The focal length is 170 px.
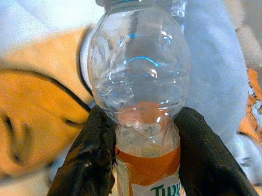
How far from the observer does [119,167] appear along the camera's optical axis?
72 mm

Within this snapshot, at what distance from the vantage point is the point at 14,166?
16.4 cm

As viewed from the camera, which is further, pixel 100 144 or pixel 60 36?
pixel 60 36

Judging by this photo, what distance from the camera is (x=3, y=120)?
0.544 ft

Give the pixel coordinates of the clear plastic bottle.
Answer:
[139,77]

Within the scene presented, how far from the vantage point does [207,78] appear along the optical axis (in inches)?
7.79

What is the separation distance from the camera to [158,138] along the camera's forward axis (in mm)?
68

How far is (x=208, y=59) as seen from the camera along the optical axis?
20.3 centimetres

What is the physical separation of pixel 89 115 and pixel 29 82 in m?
0.140

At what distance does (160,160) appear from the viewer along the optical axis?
0.066 meters

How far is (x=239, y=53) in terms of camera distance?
9.33 inches

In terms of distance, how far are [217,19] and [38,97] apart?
25.9cm

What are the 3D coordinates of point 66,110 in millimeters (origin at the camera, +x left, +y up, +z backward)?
(76, -17, -192)

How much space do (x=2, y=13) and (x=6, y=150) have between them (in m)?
0.186

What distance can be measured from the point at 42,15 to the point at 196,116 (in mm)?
267

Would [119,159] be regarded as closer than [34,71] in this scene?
Yes

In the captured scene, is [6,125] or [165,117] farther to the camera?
[6,125]

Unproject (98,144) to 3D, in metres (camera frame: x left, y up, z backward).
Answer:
(0.012, -0.018, -0.062)
